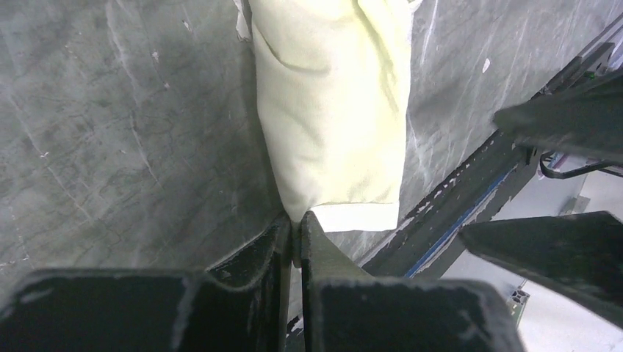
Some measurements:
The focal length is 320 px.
larger camera distance the spot at (430, 125) or the spot at (400, 265): the spot at (400, 265)
camera-to-spot at (362, 96) distance: 5.2 inches
the spot at (55, 243) to the spot at (430, 125) dist: 8.0 inches
